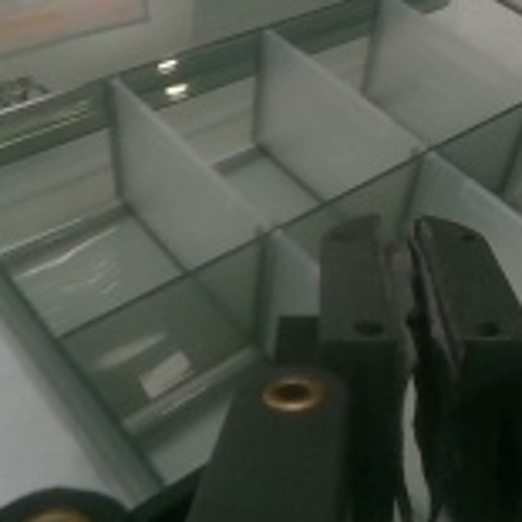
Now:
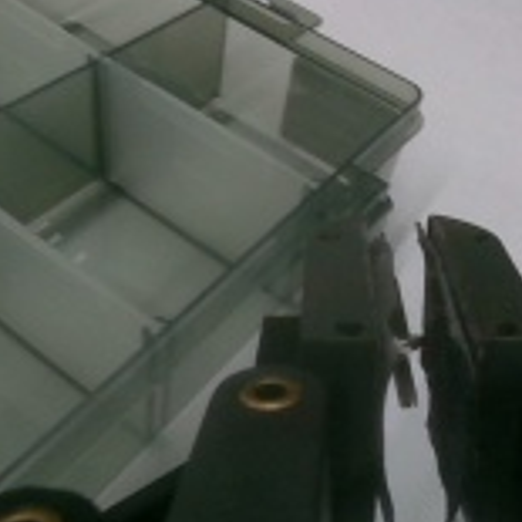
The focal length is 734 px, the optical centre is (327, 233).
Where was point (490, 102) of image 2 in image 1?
out of view
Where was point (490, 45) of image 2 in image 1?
out of view
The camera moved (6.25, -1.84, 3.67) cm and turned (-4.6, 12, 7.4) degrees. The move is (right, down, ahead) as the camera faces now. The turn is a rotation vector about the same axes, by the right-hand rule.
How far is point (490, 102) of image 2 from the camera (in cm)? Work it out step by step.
Same point in image 1: out of view, so can't triangulate
Estimated depth ≈ 26.1 cm
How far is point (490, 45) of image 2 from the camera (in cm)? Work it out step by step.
Same point in image 1: out of view, so can't triangulate
Estimated depth ≈ 28.8 cm
